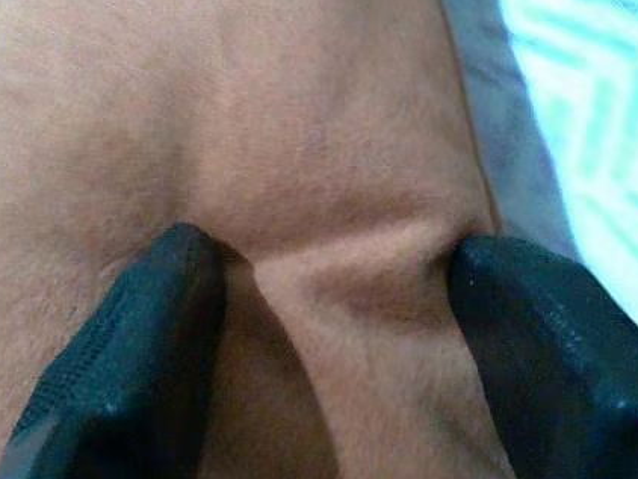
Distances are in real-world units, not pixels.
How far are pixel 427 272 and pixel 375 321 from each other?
11mm

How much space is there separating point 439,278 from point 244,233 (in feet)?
0.110

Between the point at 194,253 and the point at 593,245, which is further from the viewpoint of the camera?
the point at 593,245

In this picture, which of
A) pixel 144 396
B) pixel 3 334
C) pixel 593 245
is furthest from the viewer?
pixel 593 245

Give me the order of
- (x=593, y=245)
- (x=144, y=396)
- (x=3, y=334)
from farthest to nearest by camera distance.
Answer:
(x=593, y=245)
(x=3, y=334)
(x=144, y=396)

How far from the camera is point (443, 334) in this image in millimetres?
98

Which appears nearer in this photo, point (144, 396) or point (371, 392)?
point (144, 396)

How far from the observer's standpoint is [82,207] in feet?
0.331

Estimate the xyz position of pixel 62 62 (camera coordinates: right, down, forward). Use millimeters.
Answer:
(-46, -32, 107)

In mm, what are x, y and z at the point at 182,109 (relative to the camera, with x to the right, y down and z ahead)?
(-24, -23, 106)

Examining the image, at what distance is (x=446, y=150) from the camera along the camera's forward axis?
10.7 centimetres

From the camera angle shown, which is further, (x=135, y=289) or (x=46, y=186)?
(x=46, y=186)

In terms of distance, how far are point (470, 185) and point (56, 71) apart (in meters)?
0.076

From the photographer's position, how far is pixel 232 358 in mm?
97

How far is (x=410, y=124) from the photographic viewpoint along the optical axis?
106 mm

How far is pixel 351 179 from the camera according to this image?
0.103 meters

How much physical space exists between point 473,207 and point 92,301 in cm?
6.5

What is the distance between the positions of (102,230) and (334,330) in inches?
1.66

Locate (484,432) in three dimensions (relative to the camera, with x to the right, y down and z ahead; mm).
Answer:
(25, 29, 92)

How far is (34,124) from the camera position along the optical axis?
0.104 m

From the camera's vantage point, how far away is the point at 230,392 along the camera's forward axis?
0.094m

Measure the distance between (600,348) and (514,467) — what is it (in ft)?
0.083

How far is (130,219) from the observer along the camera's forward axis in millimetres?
103
